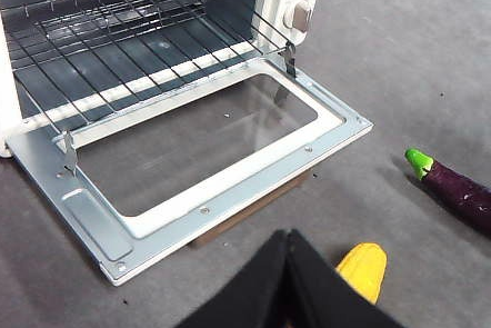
Question: How far must I push the gripper forward so the fingertips line up with the eggplant seen at 483,202? No need to be exact. Tell me briefly.
Answer: The eggplant seen at 483,202: 334 millimetres.

Question: How far to the side of the end effector does the eggplant seen at 483,202 lie? No need to be exact. Tell me briefly.
Answer: 190 millimetres right or so.

